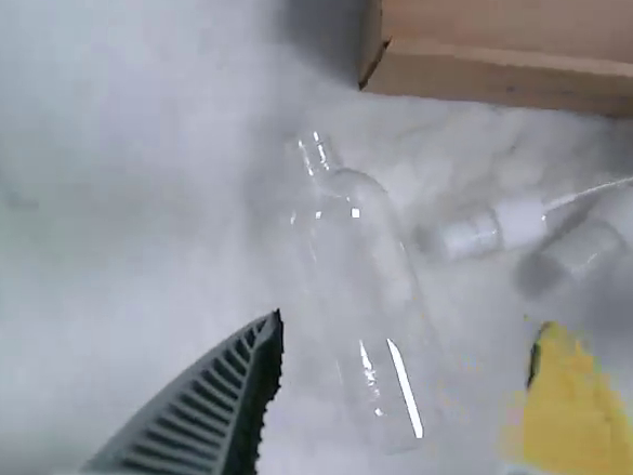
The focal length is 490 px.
Q1. What's the distance to the tabletop @ (101, 170) from the camera position? Report lengths in centimeters. Answer in a sentence.
A1. The z-distance from the camera to the tabletop @ (101, 170) is 19.5 cm.

Q2. I'm wondering how far the uncapped bottle @ (359, 289) is from the tabletop @ (101, 170). Report lengths in centimeters. Answer in a sentence.
A2. In the real scene, the tabletop @ (101, 170) and the uncapped bottle @ (359, 289) are separated by 11.5 cm, point to point.

Q3. Say how much deeper the uncapped bottle @ (359, 289) sits than the cardboard box @ (511, 73). Report lengths in centimeters. Answer in a sentence.
A3. Along the viewing axis, the uncapped bottle @ (359, 289) lies beyond the cardboard box @ (511, 73) by 4.1 cm.

Q4. i need the depth for the spot at pixel (289, 370)
Report lengths in centimeters. Answer in a sentence.
A4. The spot at pixel (289, 370) lies at roughly 20.5 cm from the camera.

